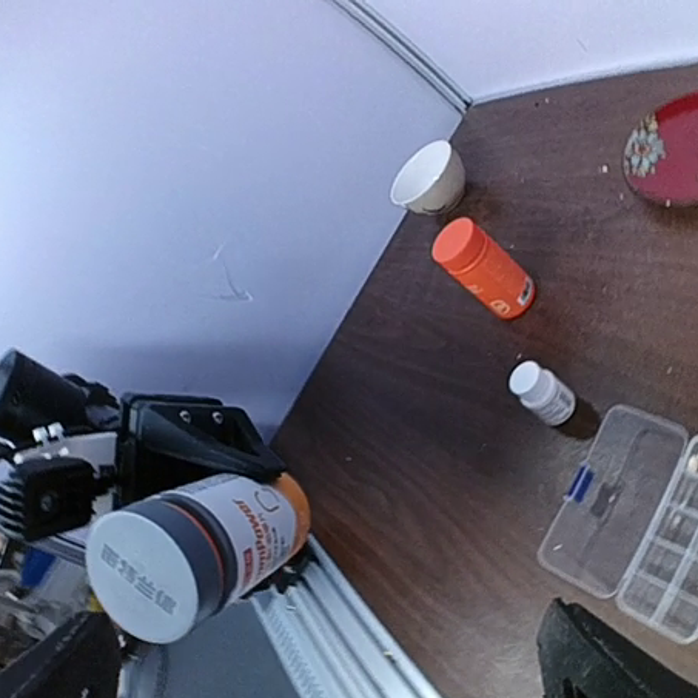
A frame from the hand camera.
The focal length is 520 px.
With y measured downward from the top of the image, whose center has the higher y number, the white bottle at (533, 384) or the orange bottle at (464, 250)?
the white bottle
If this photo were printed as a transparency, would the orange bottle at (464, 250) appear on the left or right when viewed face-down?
left
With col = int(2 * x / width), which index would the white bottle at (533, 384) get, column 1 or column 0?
column 1
